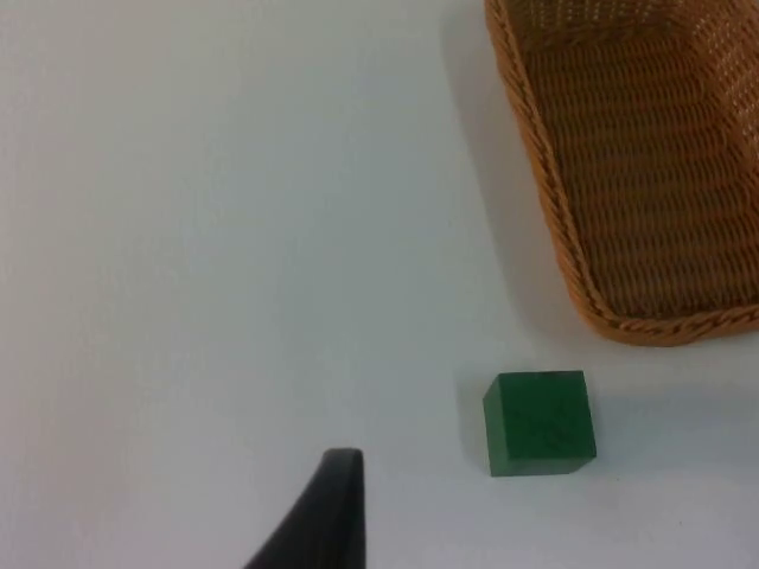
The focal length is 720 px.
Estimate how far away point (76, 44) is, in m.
0.545
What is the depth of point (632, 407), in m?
0.450
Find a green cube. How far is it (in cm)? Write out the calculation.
Pixel: (540, 422)
Endpoints: (485, 425), (592, 421)
Size in pixels = sqrt((592 - 485)**2 + (425 - 421)**2) = 107 px
True size ~ 6.4 cm
Distance = focal length * true size / size in pixels = 720 * 6.4 / 107 = 43.1 cm
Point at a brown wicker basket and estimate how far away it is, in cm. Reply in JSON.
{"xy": [569, 262], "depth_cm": 41.7}
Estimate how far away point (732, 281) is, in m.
0.476
